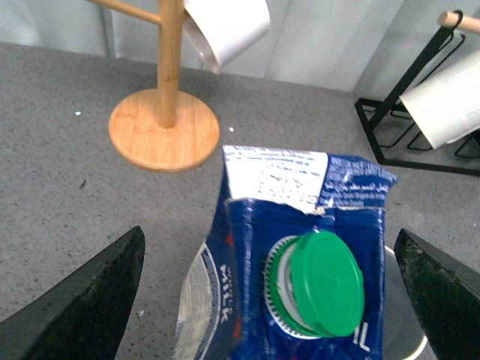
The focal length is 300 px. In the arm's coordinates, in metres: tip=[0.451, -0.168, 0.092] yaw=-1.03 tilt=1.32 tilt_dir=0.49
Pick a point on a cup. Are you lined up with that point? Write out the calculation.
Cup: at (442, 105)
Where the gripper would land if lowered straight down: (270, 239)
Error right in the image ≈ 0.237 m
Error up in the image ≈ 0.247 m
Image right, in the arm's axes = (cos(yaw), sin(yaw)) = (cos(-1.03), sin(-1.03)) = (0.515, -0.857)
Image up, in the arm's axes = (-sin(yaw), cos(yaw)) = (0.857, 0.515)
Move = error right * image right + error up * image up = 0.237 * (0.515, -0.857) + 0.247 * (0.857, 0.515) = (0.334, -0.076) m
Target = tip + move = (0.451, -0.168) + (0.334, -0.076) = (0.785, -0.244) m
Length of the move = sqrt(0.334^2 + (-0.076)^2) = 0.343 m
Lined up (within 0.02 m)? 0.343 >= 0.02, so no
